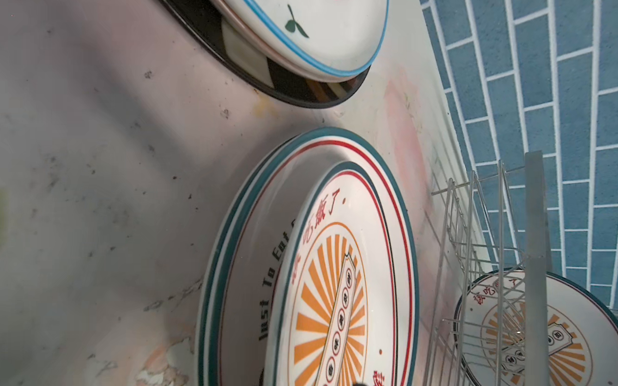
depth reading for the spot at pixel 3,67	9cm
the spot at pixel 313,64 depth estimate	14cm
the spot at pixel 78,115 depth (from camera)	11cm
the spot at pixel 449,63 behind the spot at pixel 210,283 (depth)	37cm
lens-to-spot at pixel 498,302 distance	37cm
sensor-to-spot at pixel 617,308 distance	70cm
